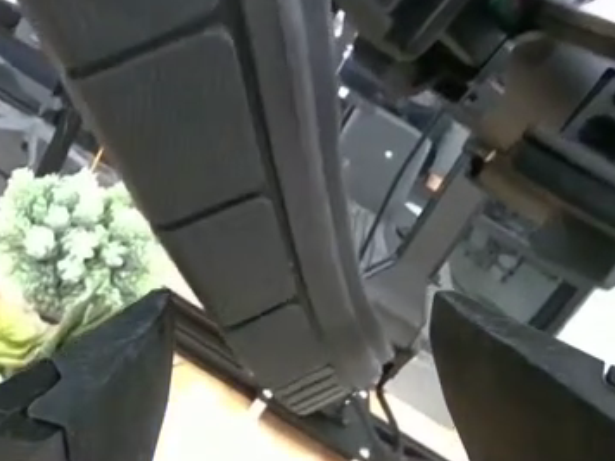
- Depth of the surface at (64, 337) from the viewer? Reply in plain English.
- The surface at (64, 337) sits 333 millimeters from the camera.
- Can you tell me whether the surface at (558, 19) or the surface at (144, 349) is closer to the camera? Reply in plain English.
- The surface at (558, 19) and the surface at (144, 349) differ in depth, and the closer of them is the surface at (144, 349).
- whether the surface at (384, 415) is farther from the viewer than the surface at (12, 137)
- no
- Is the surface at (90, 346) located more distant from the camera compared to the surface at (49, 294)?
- no
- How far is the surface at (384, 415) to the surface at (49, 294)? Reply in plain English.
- The surface at (384, 415) and the surface at (49, 294) are 400 millimeters apart.
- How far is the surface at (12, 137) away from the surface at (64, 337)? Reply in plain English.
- The real-world distance between the surface at (12, 137) and the surface at (64, 337) is approximately 3145 millimeters.
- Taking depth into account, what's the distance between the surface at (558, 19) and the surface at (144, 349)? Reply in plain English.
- Between the surface at (558, 19) and the surface at (144, 349), the distance is 116 millimeters.
